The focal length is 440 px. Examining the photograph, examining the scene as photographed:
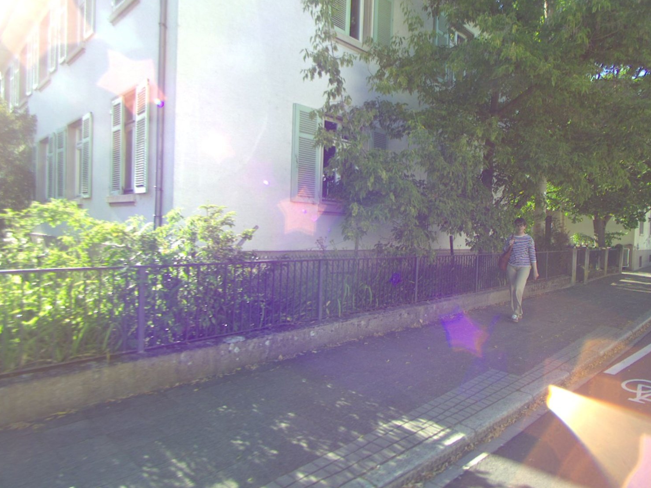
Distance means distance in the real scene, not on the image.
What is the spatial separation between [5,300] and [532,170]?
24.9 ft

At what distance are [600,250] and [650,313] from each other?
828 centimetres

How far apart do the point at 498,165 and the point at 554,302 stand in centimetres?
328

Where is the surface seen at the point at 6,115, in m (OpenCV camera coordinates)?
(-9.25, -3.61, 13.10)

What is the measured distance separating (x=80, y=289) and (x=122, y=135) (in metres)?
5.05

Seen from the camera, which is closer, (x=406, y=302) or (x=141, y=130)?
(x=406, y=302)

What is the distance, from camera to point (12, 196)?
12.6 metres

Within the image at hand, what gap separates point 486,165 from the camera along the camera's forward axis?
9036mm

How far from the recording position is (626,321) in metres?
7.47

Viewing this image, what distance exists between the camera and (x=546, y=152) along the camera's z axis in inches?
281

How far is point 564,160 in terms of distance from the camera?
23.5 ft

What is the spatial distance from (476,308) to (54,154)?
11039 mm

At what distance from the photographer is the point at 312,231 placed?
8.45 metres

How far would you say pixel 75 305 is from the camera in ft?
12.3

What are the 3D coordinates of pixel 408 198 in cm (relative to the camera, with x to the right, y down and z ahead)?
(132, -69, 687)

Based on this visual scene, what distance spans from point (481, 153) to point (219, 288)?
5.08m

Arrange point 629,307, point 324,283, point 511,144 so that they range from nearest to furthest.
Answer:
1. point 324,283
2. point 511,144
3. point 629,307

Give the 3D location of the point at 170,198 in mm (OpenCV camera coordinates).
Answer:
(-2328, -656, 6689)

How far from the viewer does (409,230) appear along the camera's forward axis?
6.96 meters

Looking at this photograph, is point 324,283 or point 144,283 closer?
point 144,283

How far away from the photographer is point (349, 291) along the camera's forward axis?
599cm

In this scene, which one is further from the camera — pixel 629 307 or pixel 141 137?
pixel 629 307

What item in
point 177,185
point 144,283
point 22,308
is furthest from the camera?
point 177,185
